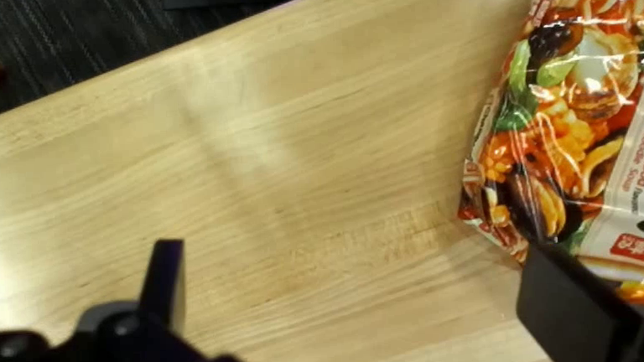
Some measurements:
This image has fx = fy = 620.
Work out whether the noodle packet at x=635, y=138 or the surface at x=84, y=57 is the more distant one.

the surface at x=84, y=57

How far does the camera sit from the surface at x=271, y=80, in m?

0.344 m

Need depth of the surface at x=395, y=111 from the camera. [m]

0.348 m

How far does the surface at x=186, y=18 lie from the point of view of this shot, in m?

1.262 m

